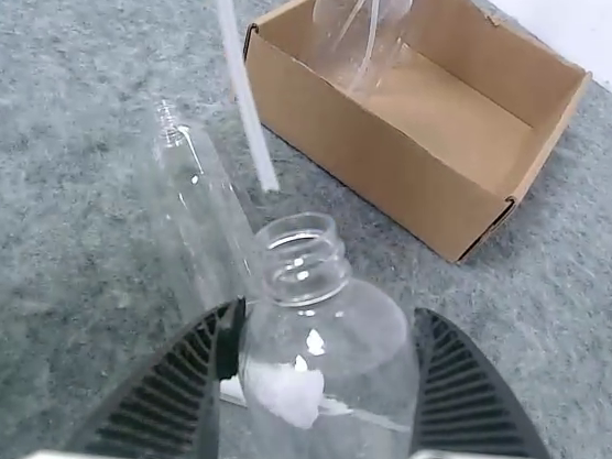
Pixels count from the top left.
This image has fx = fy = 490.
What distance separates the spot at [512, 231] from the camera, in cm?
Roughly 27.5 centimetres from the viewpoint.
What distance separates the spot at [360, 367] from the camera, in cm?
Roughly 11.7 centimetres from the viewpoint.
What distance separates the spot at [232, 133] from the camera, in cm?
Roughly 26.0 centimetres from the viewpoint.
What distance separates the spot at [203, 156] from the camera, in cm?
Roughly 24.7 centimetres from the viewpoint.
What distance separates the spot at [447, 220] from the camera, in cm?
Roughly 23.3 centimetres from the viewpoint.
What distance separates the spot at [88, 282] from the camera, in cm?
Roughly 19.7 centimetres from the viewpoint.
